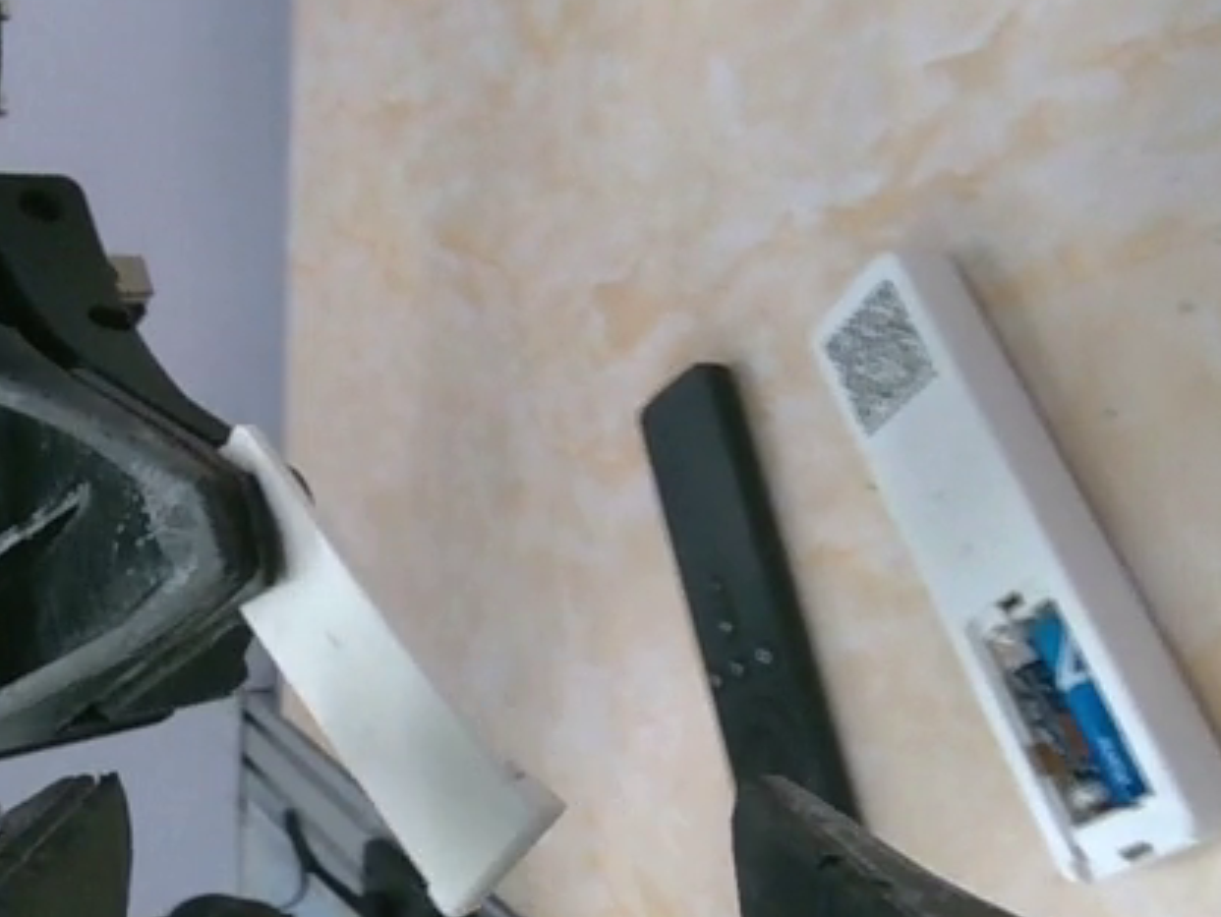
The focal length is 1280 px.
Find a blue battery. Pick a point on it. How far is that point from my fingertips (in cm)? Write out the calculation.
Where the fingertips would meet: pixel (423, 798), depth ≈ 14.9 cm
Blue battery: pixel (1051, 641), depth ≈ 27.0 cm
Ahead = object depth - fingertip depth = 27.0 - 14.9 = 12.1 cm
Right of the fingertips ≈ 13.0 cm
Down from the fingertips ≈ -1.6 cm
Straight-line distance = √(ahead² + right² + down²) = √(12.1² + 13.0² + (-1.6)²) = 17.8 cm
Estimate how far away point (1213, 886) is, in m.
0.262
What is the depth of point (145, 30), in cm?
69.6
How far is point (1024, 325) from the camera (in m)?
0.293
